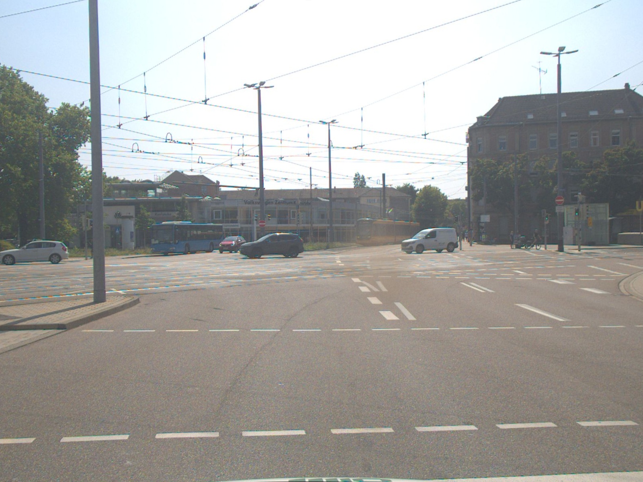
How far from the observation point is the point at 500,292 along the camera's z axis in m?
18.1

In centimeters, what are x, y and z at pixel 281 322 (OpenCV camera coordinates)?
(-74, 144, 1193)

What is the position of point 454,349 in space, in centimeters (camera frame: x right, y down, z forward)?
(186, 145, 913)

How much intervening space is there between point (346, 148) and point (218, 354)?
23.4 meters

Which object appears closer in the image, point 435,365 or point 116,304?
point 435,365

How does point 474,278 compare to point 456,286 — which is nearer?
point 456,286

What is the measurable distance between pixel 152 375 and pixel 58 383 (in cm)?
98

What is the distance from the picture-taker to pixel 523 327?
11.4m

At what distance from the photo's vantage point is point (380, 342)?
980 centimetres

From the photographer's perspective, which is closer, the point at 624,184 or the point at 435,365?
the point at 435,365

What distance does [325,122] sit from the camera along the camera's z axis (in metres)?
76.9

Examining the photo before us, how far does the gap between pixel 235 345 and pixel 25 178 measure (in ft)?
227

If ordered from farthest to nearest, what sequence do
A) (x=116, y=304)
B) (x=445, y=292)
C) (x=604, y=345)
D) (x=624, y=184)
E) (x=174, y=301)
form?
(x=624, y=184)
(x=445, y=292)
(x=174, y=301)
(x=116, y=304)
(x=604, y=345)

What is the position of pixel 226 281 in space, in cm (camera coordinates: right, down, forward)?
(-322, 131, 2180)

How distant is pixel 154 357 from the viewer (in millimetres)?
8330

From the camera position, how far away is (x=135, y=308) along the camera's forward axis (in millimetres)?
13902

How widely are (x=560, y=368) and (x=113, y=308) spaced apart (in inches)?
338

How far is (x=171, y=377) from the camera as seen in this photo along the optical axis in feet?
23.3

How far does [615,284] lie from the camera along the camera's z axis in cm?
2088

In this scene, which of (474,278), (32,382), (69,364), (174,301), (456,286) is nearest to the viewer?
(32,382)

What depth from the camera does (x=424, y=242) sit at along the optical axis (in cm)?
4953

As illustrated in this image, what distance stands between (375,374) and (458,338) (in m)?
3.31

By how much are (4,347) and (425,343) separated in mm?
5978
